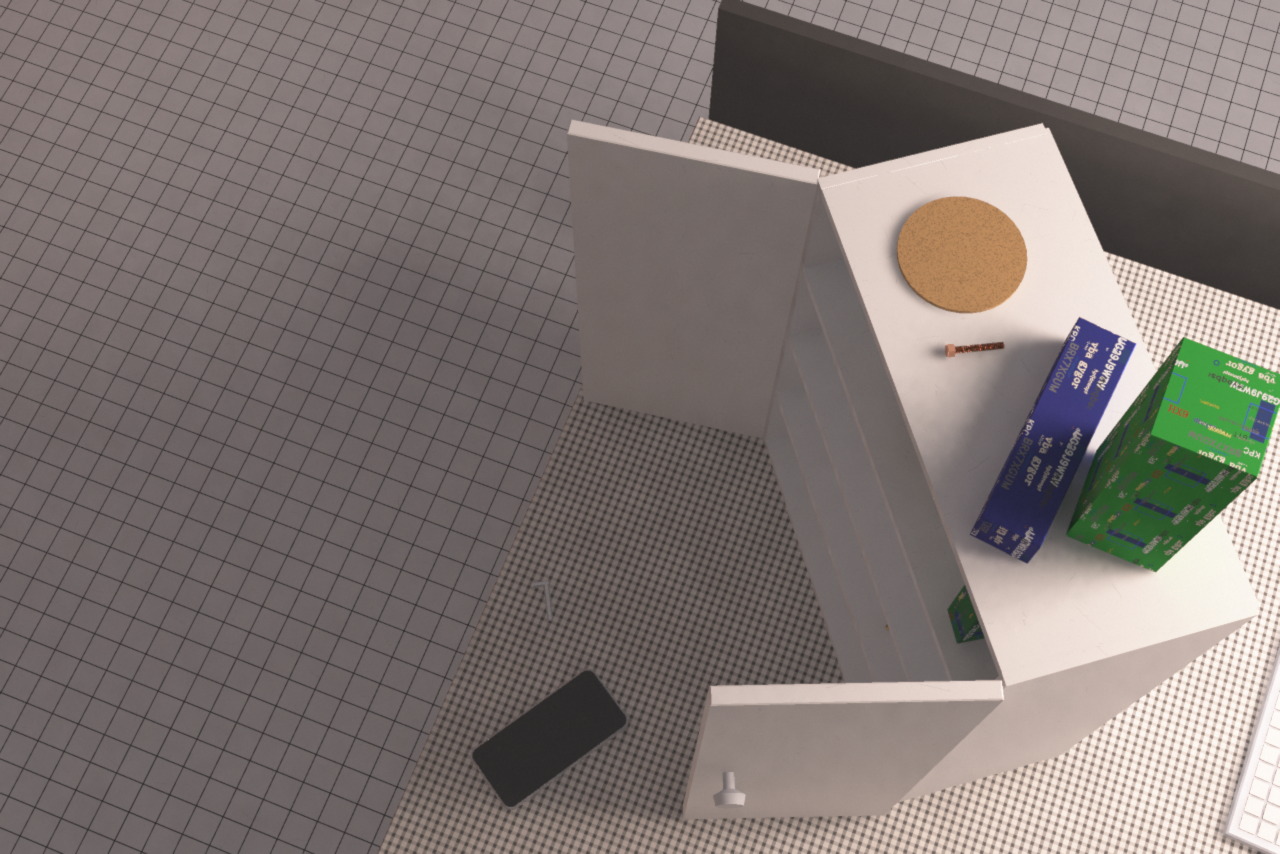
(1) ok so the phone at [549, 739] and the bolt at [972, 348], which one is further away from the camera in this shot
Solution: The phone.
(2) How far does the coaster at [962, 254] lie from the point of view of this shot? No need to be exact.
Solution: 1.2 metres.
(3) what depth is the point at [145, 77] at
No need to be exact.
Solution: 2.7 metres.
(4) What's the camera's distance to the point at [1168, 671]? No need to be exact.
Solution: 1.3 metres.
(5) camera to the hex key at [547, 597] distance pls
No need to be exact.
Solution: 1.7 metres.
